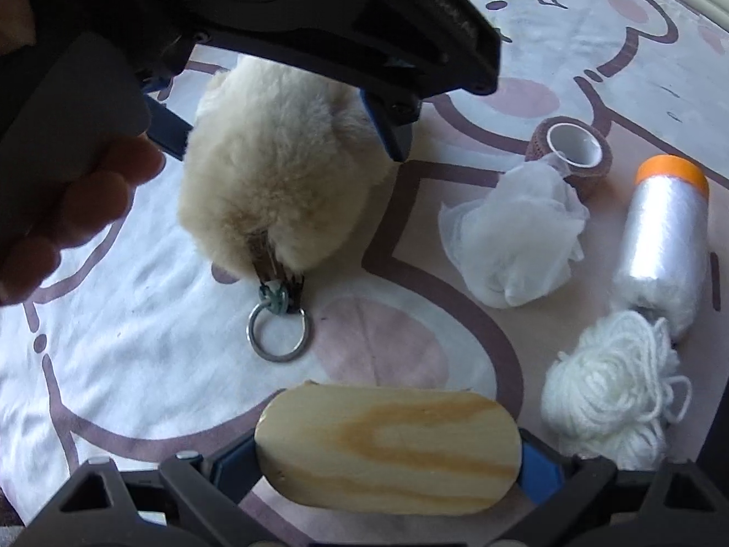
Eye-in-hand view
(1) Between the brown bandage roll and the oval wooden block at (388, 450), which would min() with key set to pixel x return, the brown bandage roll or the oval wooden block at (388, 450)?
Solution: The oval wooden block.
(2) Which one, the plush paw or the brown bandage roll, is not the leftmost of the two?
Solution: The brown bandage roll.
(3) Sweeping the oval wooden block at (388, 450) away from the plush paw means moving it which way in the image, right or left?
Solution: Right.
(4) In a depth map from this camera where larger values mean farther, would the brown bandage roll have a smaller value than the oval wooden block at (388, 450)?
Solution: No.
